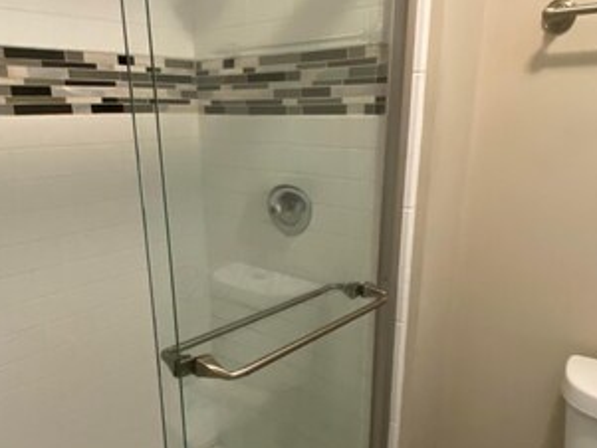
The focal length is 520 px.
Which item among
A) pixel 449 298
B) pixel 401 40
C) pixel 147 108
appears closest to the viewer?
pixel 147 108

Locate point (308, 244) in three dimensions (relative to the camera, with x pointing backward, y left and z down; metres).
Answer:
(-1.36, -0.03, 0.06)

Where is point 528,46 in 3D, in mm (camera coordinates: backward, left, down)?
(-1263, -531, -400)

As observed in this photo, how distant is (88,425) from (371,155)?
1.23 m

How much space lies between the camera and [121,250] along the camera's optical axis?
1675mm

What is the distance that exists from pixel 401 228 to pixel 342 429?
0.61 metres

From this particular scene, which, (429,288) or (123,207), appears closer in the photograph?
(429,288)

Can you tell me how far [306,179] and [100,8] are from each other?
78 centimetres

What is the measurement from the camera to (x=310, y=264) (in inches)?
53.4

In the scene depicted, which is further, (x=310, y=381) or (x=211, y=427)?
(x=310, y=381)

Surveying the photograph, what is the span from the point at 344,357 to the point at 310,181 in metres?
0.48

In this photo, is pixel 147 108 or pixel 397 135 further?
pixel 397 135

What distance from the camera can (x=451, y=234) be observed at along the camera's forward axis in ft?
4.58

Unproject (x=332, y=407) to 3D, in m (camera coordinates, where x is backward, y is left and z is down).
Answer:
(-1.40, -0.09, 0.52)

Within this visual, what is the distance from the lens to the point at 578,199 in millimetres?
1237

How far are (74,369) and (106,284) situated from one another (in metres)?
0.28

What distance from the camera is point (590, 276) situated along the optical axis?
1239 mm

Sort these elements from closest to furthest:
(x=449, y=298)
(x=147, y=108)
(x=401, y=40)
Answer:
1. (x=147, y=108)
2. (x=401, y=40)
3. (x=449, y=298)

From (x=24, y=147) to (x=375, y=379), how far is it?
1126 millimetres

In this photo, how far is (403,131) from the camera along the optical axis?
1.22 meters

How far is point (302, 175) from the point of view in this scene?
135 cm

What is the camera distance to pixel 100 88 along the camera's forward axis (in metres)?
1.57

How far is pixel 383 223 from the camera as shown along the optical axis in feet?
4.26
